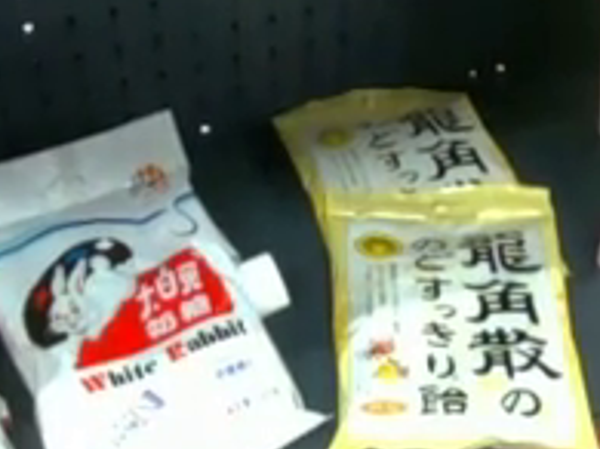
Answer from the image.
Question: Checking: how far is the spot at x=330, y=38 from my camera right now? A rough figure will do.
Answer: 66 centimetres

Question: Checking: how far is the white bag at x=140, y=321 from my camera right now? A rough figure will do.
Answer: 51 centimetres

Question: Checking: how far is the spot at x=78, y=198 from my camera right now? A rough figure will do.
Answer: 56 centimetres

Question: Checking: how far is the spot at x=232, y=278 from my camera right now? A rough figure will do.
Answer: 53 centimetres

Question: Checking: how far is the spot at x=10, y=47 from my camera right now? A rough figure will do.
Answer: 59 centimetres

